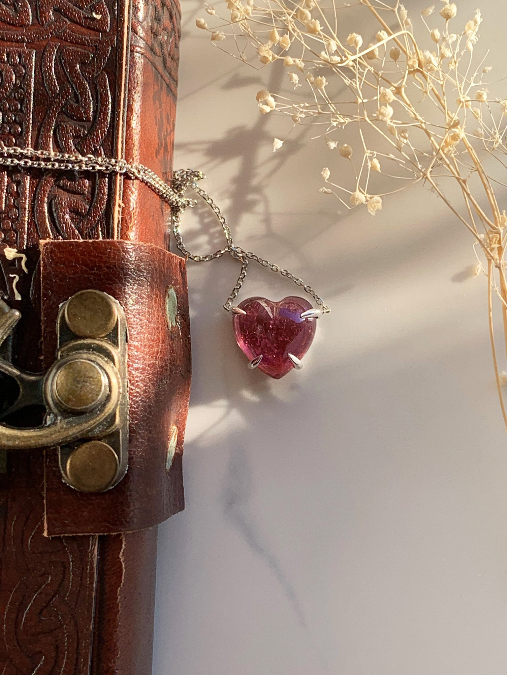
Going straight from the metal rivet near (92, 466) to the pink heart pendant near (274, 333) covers 4.3 centimeters.
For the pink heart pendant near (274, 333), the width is 1.5 centimeters.
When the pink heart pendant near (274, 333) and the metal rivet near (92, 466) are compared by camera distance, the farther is the pink heart pendant.
